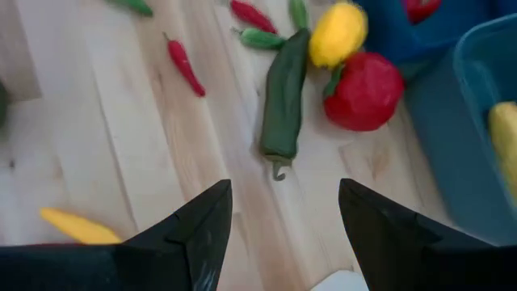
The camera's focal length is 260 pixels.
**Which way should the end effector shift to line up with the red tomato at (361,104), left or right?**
right

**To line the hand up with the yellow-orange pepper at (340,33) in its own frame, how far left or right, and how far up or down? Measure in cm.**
5.7 centimeters to the right, 7.0 centimeters up

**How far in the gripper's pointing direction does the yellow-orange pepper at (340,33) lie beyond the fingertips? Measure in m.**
0.156 meters

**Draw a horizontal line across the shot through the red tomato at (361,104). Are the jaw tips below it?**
yes

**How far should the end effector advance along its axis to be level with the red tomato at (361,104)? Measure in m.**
0.116 meters

